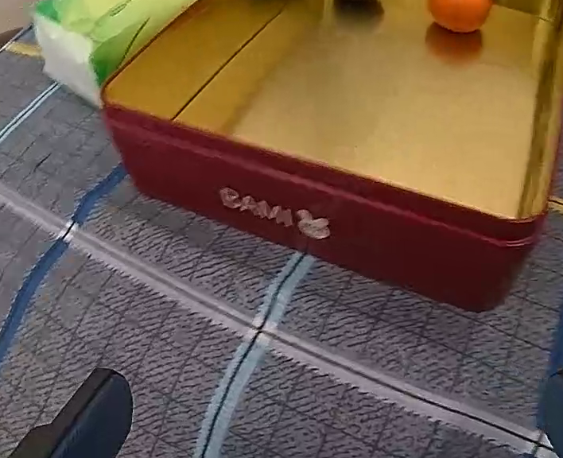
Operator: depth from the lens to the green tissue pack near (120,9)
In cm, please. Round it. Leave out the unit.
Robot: 22
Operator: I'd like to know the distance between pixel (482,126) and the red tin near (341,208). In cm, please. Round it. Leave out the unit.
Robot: 11
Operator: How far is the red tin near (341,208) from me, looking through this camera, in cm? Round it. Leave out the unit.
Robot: 15
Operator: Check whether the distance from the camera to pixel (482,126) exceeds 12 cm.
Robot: yes
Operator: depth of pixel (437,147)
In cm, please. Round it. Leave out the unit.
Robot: 22
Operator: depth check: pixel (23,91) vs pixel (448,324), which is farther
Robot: pixel (23,91)
